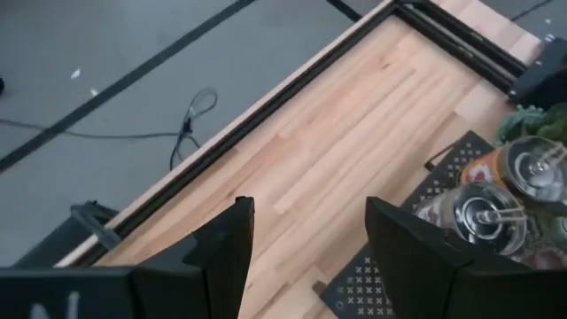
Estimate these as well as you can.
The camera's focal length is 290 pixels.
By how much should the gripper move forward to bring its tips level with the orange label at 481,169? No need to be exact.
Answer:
Approx. 22cm
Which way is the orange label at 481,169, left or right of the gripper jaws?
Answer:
Right
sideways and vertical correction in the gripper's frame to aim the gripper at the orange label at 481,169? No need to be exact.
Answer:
22cm right, 7cm down
